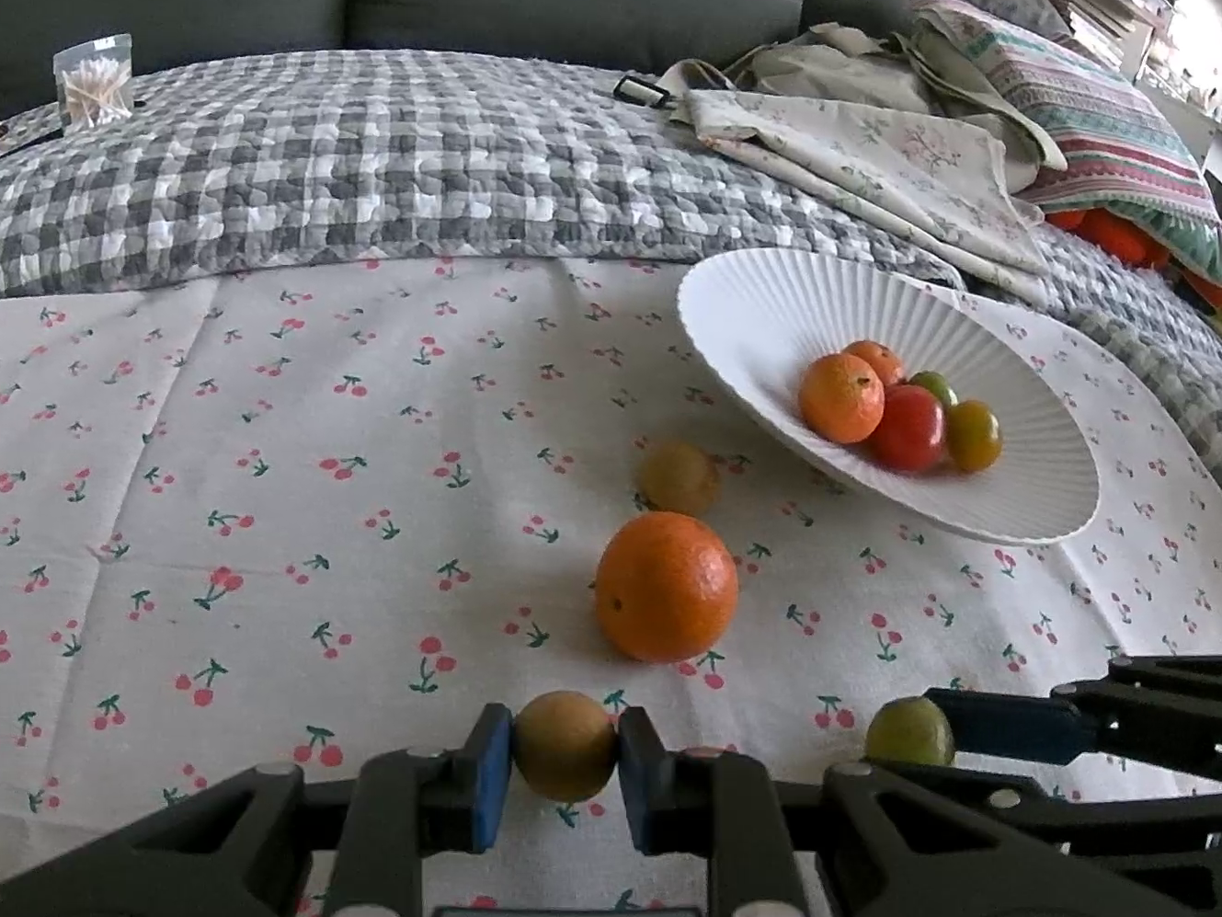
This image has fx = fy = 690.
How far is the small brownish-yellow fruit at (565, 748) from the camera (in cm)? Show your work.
Actual size: about 2.4 cm
Opposite edges: (565, 691), (565, 802)
Size in pixels = 802 - 691 = 111 px
Distance = focal length * actual size / size in pixels = 690 * 2.4 / 111 = 14.9 cm
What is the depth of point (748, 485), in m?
0.26
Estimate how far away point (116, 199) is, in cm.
29.3
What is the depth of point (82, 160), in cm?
29.6
